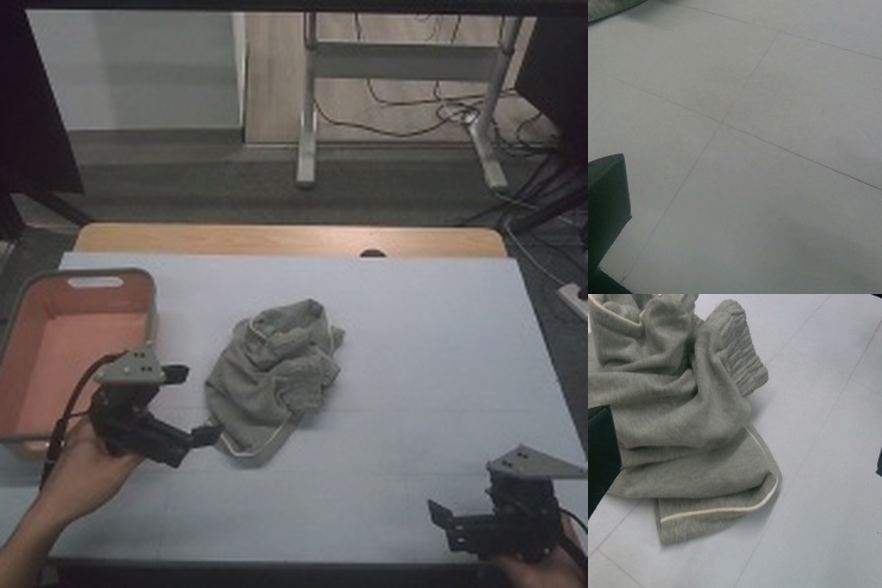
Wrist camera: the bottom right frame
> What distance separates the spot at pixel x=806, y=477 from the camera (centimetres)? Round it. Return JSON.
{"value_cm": 24}
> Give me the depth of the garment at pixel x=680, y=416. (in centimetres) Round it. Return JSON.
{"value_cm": 18}
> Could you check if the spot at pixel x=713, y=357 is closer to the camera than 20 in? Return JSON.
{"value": true}
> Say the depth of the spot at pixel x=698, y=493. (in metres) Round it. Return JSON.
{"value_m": 0.19}
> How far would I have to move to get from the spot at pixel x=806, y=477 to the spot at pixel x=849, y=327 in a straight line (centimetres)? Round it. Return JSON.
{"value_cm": 28}
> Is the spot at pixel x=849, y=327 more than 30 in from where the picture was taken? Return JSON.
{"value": false}
